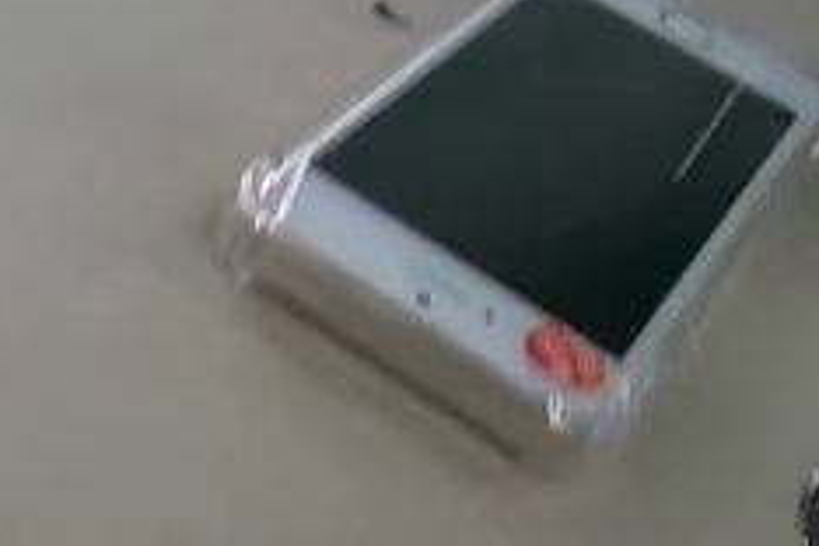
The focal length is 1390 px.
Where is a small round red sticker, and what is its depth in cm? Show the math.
Pixel: (561, 355)
Edges: (526, 338), (604, 377)
Span in the image = sqrt((604 - 526)^2 + (377 - 338)^2) = 87 px
Actual span ≈ 1.1 cm
Depth = focal length * actual span / span in the image = 1390 * 1.1 / 87 = 17.6 cm
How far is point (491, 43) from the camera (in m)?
0.23
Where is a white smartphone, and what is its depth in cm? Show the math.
Pixel: (530, 208)
Edges: (385, 85), (713, 292)
Span in the image = sqrt((713 - 385)^2 + (292 - 85)^2) = 388 px
Actual span ≈ 5.7 cm
Depth = focal length * actual span / span in the image = 1390 * 5.7 / 388 = 20.4 cm
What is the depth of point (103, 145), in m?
0.20
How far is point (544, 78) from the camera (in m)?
0.22
